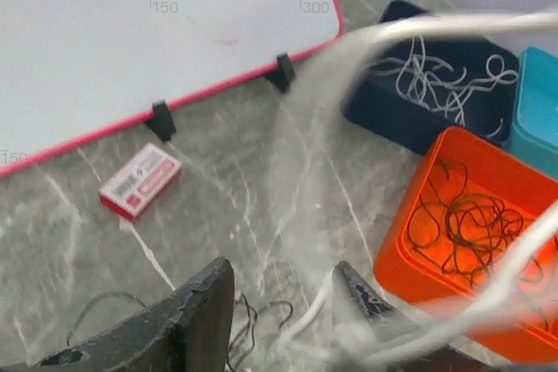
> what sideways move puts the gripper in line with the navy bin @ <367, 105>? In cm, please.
right: 7.4 cm
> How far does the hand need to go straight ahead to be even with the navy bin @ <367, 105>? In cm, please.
34.7 cm
